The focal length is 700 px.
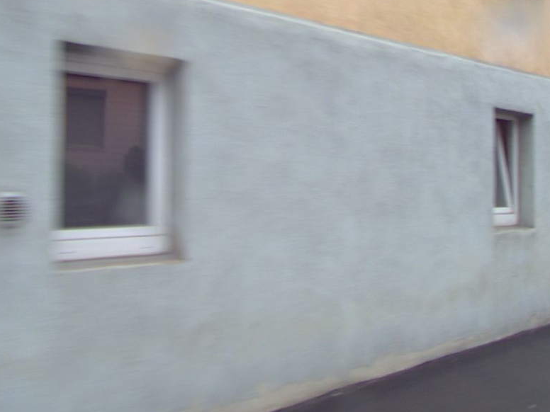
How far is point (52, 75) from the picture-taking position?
9.43 feet

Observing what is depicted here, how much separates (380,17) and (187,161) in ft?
5.96

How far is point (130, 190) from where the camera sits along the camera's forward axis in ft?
11.2

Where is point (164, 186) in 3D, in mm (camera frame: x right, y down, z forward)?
(-561, -95, 3514)

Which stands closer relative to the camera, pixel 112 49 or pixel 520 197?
pixel 112 49

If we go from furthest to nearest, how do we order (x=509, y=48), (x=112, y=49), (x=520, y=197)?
(x=520, y=197) → (x=509, y=48) → (x=112, y=49)

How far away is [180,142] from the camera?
3455 mm

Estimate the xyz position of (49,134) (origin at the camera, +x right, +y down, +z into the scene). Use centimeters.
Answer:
(-94, -29, 286)

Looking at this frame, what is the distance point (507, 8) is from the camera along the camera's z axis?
5.59 m

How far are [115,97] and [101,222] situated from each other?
0.58 m

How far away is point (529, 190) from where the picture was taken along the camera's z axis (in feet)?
19.7

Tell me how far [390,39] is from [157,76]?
5.71 ft

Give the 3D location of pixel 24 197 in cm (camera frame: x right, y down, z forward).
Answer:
(-101, -3, 278)

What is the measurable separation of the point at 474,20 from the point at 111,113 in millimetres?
3159

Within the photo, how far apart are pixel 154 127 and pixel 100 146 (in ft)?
1.06

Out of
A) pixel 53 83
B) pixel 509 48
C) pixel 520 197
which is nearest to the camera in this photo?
pixel 53 83

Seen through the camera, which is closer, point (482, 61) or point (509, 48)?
point (482, 61)

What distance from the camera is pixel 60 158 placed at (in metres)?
2.92

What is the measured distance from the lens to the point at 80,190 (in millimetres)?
3158

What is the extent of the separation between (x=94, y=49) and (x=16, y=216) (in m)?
0.85

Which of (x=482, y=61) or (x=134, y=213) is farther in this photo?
(x=482, y=61)

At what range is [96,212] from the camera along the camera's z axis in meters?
3.25

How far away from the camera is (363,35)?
4.31 m
